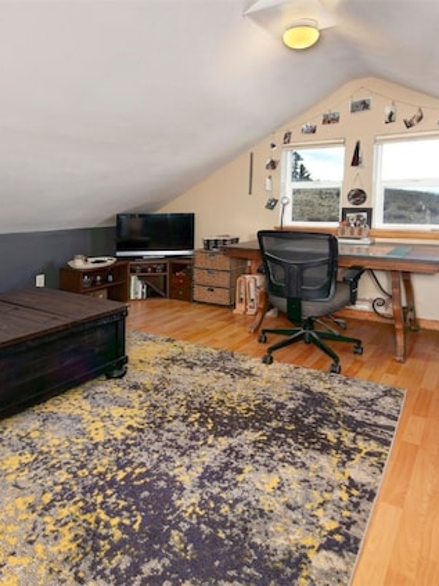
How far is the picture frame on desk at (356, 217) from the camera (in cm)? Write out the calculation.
Endpoints: (340, 215), (372, 218)
Actual span ~ 29.1 cm
Span in the image = sqrt((372 - 340)**2 + (218 - 215)**2) = 32 px
Focal length ~ 440 px
Depth = focal length * actual span / span in the image = 440 * 29.1 / 32 = 400.1 cm
